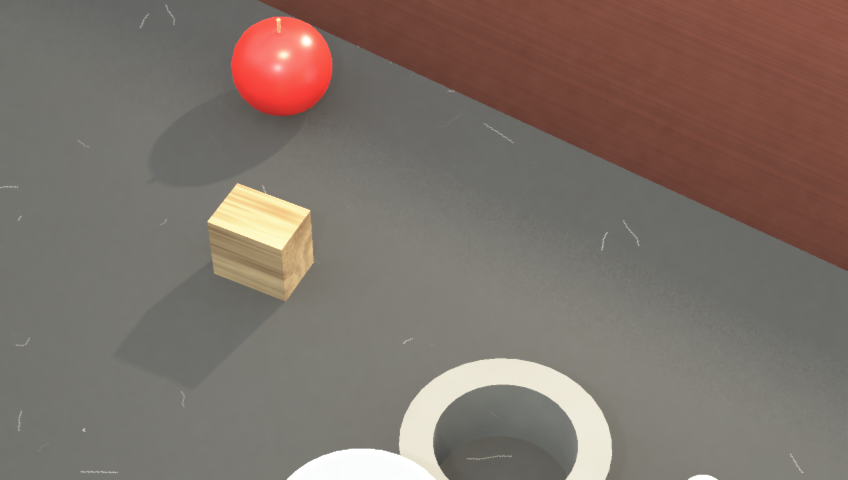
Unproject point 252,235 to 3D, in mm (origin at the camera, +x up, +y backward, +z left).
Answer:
(3, -988, 100)

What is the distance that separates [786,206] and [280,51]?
634 mm

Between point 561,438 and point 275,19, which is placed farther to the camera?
point 275,19

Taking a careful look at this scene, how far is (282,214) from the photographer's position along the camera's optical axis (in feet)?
3.277

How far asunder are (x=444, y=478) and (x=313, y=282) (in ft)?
0.640

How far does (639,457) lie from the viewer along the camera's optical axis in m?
0.941

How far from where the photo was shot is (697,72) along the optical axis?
4.927ft

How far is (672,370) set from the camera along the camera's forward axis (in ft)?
3.222

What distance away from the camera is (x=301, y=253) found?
101.2 cm

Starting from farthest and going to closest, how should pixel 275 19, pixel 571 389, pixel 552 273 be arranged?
pixel 275 19, pixel 552 273, pixel 571 389

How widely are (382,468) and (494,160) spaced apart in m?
0.316

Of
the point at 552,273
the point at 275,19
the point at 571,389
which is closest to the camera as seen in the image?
the point at 571,389

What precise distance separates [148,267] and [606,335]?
10.99 inches

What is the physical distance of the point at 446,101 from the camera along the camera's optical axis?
1131 mm

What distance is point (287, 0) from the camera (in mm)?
1771

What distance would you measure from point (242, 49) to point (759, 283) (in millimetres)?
357

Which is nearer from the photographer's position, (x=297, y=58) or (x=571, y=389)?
(x=571, y=389)

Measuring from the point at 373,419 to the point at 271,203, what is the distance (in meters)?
0.145

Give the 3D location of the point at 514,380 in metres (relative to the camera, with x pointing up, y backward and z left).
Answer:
(-0.076, -0.916, -0.049)

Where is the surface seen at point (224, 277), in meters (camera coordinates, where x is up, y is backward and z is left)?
(-0.023, -1.027, 0.120)

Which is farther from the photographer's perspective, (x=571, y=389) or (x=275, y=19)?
(x=275, y=19)

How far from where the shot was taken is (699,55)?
4.880 feet

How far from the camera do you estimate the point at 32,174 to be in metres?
1.084
